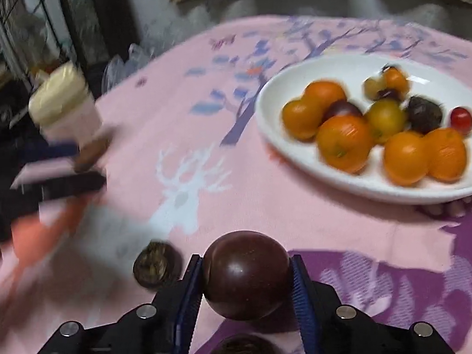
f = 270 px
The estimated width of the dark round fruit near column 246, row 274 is 4 cm.
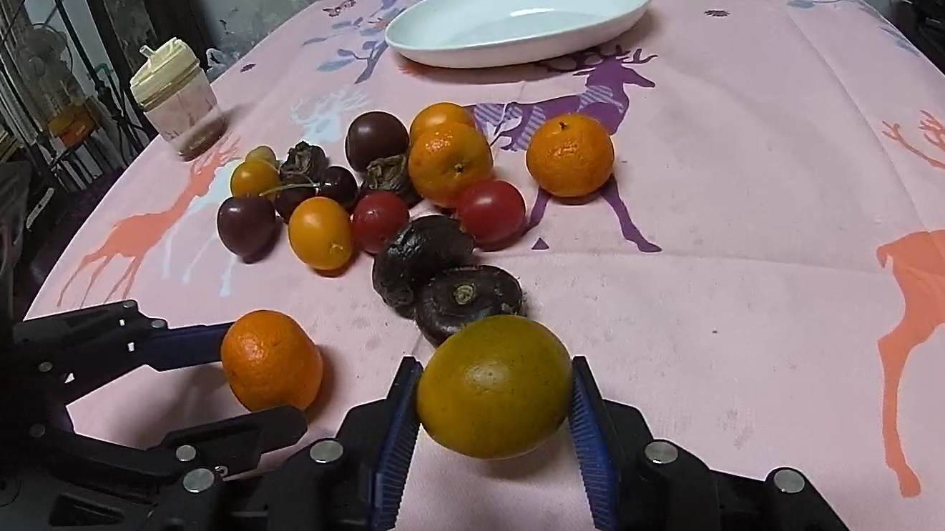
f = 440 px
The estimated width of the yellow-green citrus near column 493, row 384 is 4 cm.
